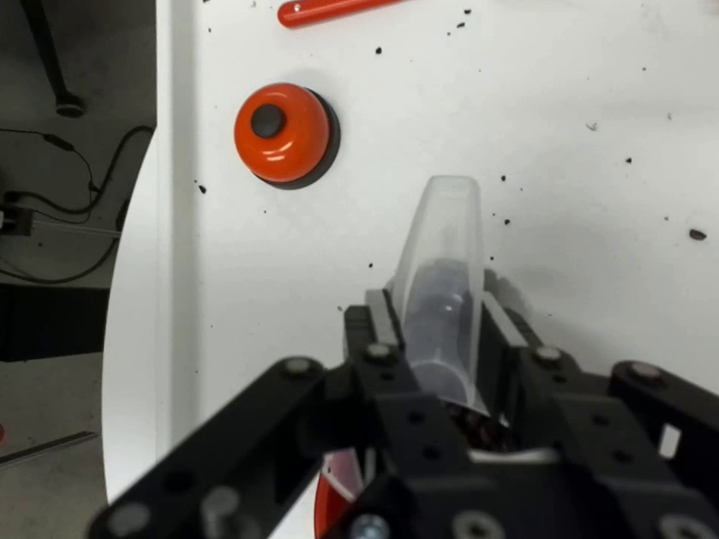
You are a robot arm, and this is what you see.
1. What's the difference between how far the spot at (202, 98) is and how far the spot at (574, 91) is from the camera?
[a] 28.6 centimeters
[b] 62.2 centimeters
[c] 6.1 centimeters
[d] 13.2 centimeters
[c] 6.1 centimeters
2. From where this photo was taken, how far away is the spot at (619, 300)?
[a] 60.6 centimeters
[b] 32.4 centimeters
[b] 32.4 centimeters
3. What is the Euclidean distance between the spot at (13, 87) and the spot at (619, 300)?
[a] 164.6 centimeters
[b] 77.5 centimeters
[a] 164.6 centimeters
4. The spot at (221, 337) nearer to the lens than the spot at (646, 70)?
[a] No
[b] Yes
[a] No
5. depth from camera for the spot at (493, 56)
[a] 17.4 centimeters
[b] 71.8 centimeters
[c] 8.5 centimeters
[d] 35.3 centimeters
[d] 35.3 centimeters
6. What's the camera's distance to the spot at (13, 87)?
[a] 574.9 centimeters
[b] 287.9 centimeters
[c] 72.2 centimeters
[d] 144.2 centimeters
[d] 144.2 centimeters
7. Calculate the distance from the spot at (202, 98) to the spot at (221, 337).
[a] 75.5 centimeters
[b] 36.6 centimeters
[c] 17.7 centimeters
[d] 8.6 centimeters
[c] 17.7 centimeters
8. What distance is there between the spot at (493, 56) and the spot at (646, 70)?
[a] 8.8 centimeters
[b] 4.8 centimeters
[a] 8.8 centimeters
